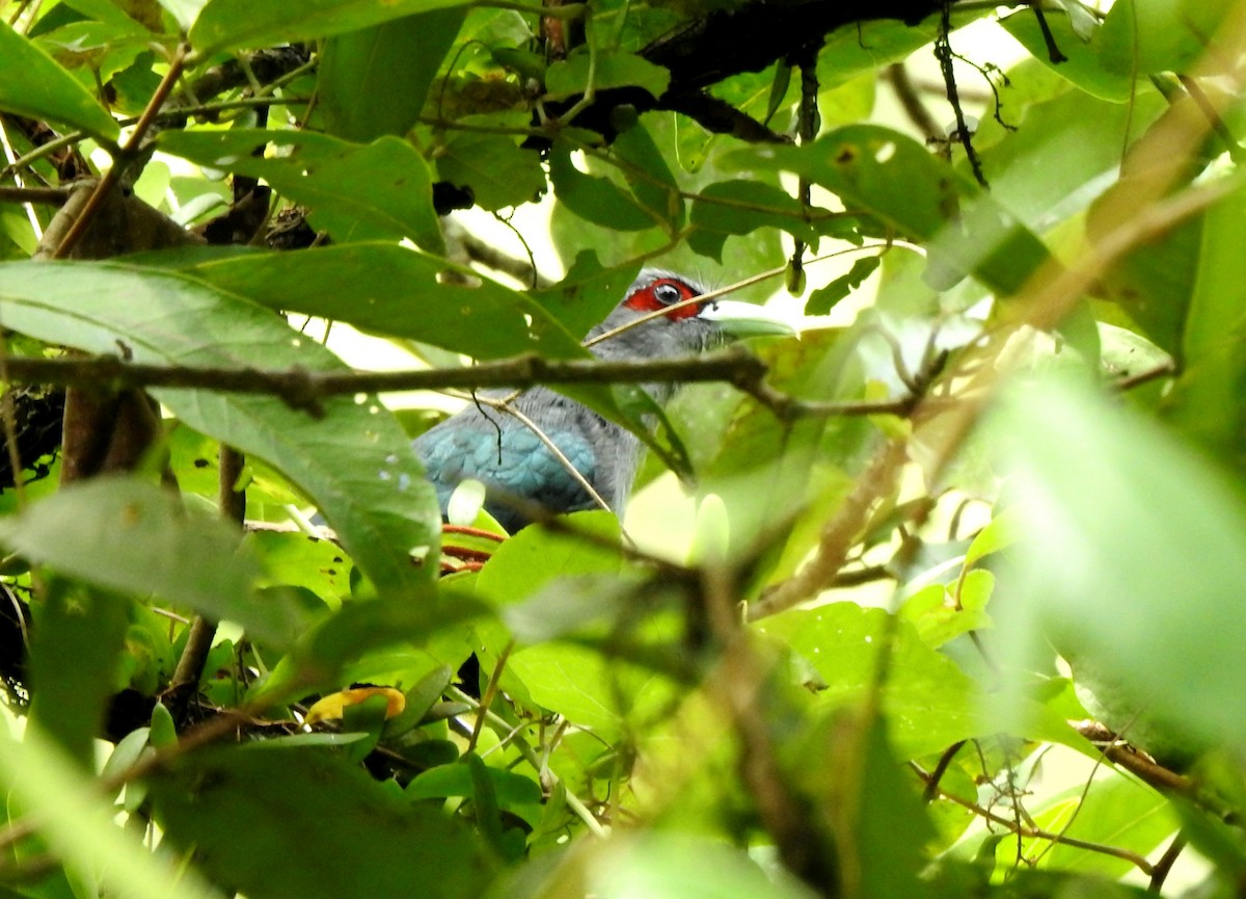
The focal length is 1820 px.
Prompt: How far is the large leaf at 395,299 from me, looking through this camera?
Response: 0.545 m

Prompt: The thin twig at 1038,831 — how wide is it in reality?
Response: 0.003 m

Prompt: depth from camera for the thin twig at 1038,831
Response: 0.616 m

